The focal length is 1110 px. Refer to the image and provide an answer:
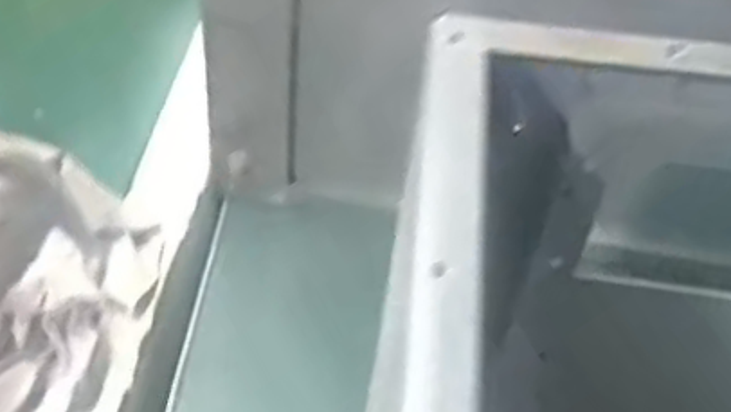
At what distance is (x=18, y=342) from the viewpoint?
59.1 centimetres

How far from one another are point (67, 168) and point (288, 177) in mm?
139

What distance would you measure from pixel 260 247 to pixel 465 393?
16.93 inches

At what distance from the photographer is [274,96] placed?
2.138ft

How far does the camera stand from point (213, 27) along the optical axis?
61.0 centimetres

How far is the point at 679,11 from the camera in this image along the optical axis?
23.35 inches

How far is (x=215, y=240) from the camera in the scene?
681 mm

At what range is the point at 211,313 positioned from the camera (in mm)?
650

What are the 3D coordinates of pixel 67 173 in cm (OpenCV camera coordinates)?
(-17.8, -1.9, 65.1)

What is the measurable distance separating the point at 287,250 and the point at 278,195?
0.130 ft

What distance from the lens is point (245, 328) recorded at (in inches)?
25.66

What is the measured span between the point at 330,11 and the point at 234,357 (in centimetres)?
20.5

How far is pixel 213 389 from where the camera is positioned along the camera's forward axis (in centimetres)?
62.3

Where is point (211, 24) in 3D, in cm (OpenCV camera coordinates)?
(-8.5, -10.1, 61.0)

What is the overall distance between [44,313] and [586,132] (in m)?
0.338

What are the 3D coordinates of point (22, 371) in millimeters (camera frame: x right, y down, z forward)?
(-188, 91, 594)

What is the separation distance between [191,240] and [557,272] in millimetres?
296

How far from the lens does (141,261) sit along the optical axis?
2.161 feet
